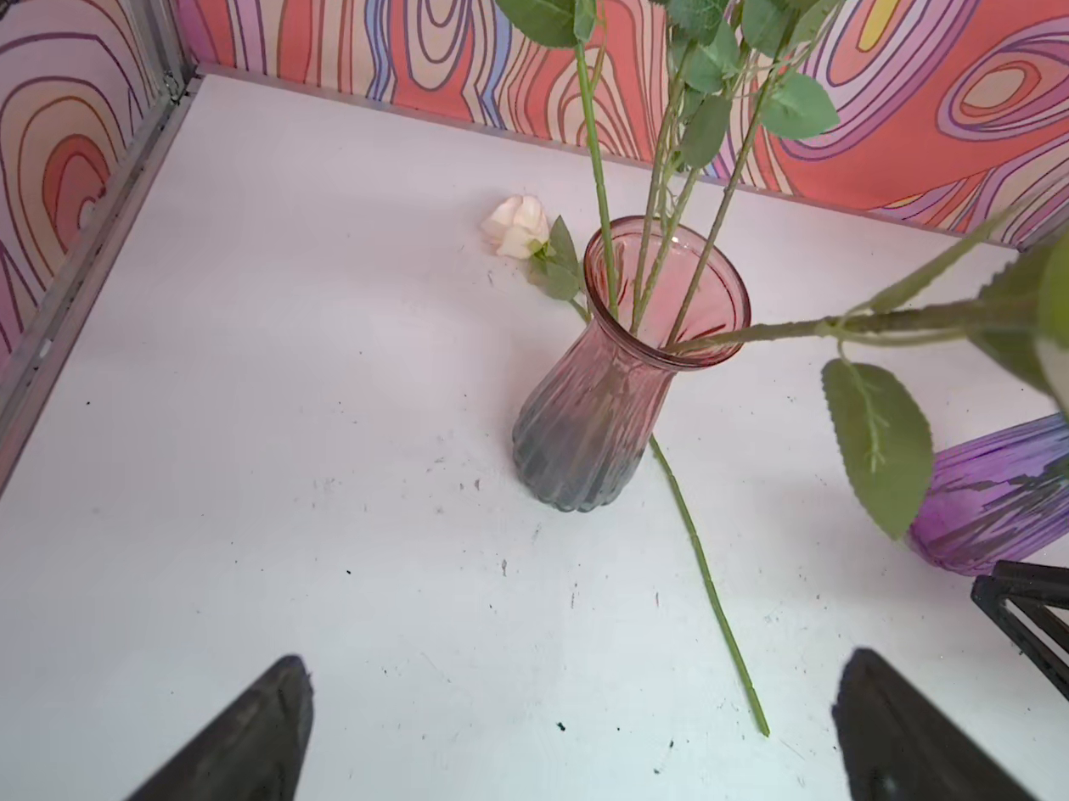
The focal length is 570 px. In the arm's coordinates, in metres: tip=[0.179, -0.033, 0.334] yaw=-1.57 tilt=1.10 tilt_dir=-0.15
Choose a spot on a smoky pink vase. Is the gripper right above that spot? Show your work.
Smoky pink vase: at (584, 426)
Where the gripper would land: (416, 768)
Gap right in the picture ≈ 0.075 m
Gap up in the picture ≈ 0.173 m
Picture right, in the arm's axes = (cos(yaw), sin(yaw)) = (cos(-1.57), sin(-1.57)) = (0.001, -1.000)
Picture up, in the arm's axes = (-sin(yaw), cos(yaw)) = (1.000, 0.001)
Move = gap right × picture right + gap up × picture up = 0.075 × (0.001, -1.000) + 0.173 × (1.000, 0.001) = (0.173, -0.075) m
Target = tip + move = (0.179, -0.033) + (0.173, -0.075) = (0.352, -0.108) m
Length of the move = √(0.173² + (-0.075)²) = 0.189 m
Lined up (within 0.02 m)? 0.189 ≥ 0.02, so no
